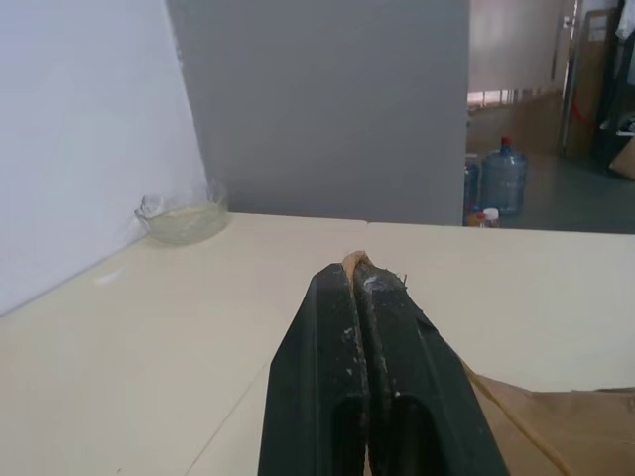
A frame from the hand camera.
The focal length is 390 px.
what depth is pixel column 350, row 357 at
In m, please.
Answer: Roughly 0.063 m
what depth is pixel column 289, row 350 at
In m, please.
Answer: Roughly 0.067 m
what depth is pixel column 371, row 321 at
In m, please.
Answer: Roughly 0.069 m
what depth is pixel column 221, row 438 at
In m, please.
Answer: Roughly 0.321 m
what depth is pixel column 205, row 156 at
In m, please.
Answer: Roughly 0.845 m
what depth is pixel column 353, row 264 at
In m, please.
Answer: Roughly 0.092 m
